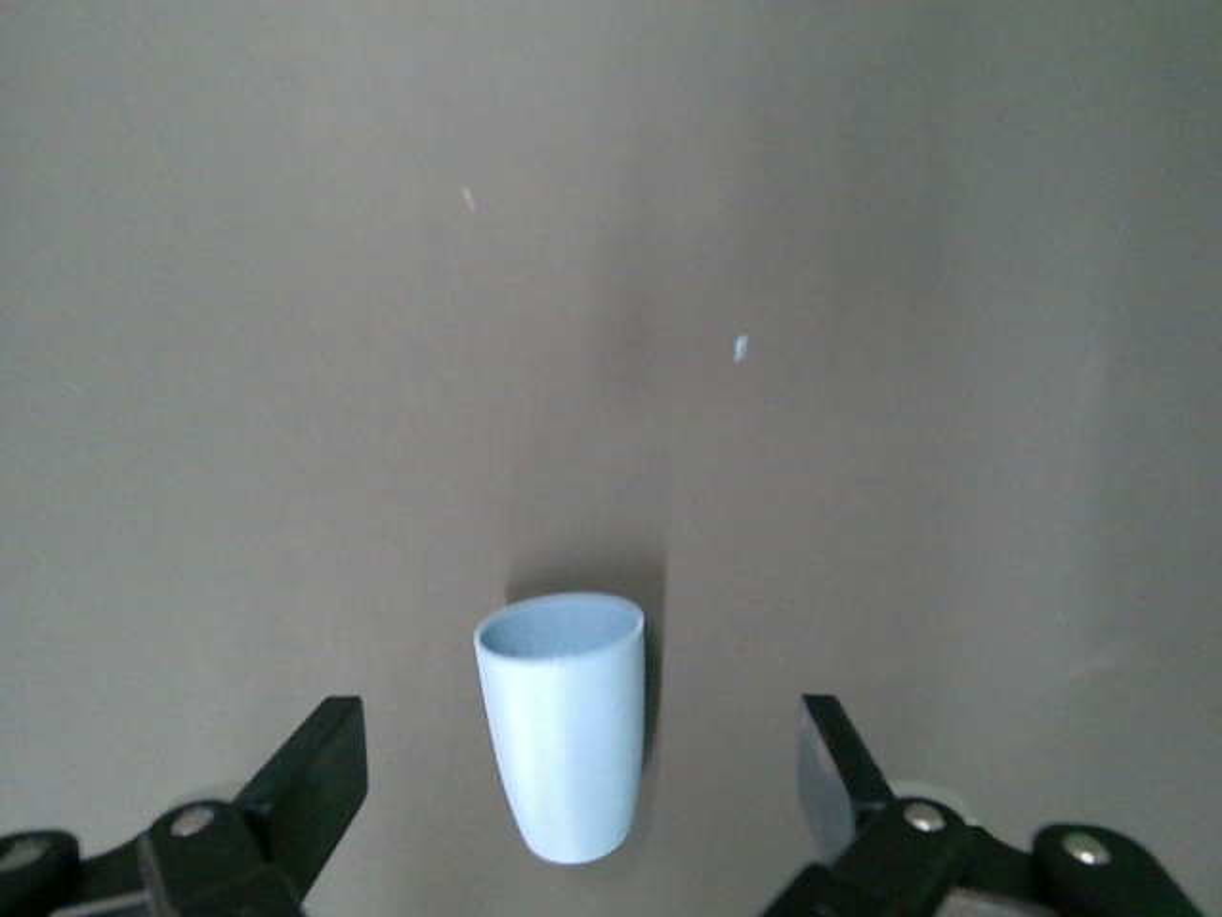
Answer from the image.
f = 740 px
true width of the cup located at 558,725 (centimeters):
7.2
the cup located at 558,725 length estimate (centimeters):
12.5
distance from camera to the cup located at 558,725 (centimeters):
31.5
